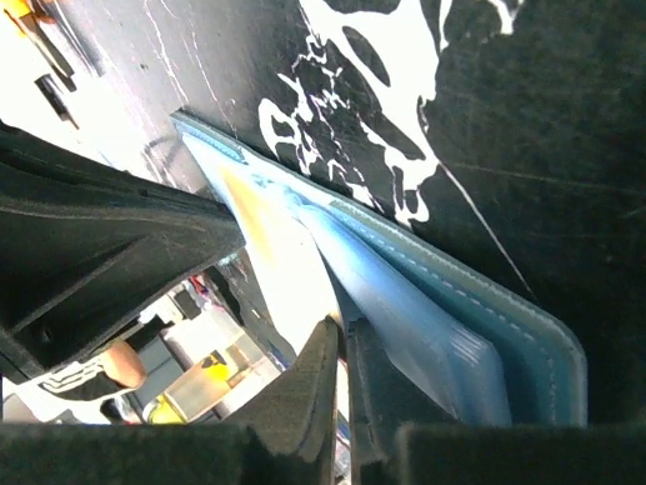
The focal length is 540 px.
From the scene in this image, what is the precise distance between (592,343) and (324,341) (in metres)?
0.061

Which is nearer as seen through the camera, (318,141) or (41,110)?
(318,141)

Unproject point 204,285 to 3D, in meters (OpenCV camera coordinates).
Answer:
(-0.107, 0.039, 0.497)

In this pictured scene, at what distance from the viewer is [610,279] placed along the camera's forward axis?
0.060m

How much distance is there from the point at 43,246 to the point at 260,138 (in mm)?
81

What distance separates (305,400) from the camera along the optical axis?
3.38 inches

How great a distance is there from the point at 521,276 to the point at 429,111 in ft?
0.087

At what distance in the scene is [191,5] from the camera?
0.378 ft

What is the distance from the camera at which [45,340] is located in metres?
0.176

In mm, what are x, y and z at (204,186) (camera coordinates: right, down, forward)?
(-49, -23, 231)

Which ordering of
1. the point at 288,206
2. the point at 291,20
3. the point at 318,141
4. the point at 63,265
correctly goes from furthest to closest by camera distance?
the point at 63,265, the point at 288,206, the point at 318,141, the point at 291,20

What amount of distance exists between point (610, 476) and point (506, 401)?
0.203 ft

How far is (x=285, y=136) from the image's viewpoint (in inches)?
4.66

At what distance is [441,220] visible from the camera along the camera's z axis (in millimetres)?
84

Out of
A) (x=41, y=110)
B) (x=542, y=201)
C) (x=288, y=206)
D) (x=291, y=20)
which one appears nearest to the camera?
(x=542, y=201)

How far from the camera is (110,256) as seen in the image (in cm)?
17.5

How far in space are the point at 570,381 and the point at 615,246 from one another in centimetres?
2.6

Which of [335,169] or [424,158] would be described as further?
[335,169]

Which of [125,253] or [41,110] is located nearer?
[125,253]

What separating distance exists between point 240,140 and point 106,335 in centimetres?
8.7

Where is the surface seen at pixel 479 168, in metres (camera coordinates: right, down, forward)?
(0.020, -0.009, 0.068)

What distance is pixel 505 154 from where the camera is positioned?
0.206 ft

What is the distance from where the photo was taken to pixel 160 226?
18.0 centimetres
